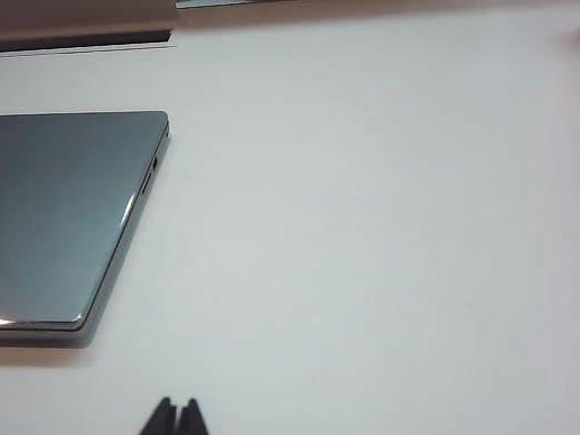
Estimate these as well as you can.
After mirroring the image left-to-right, is the laptop on the left or right side?

right

If the laptop were pushed sideways toward the image's middle, would it go right or left?

right

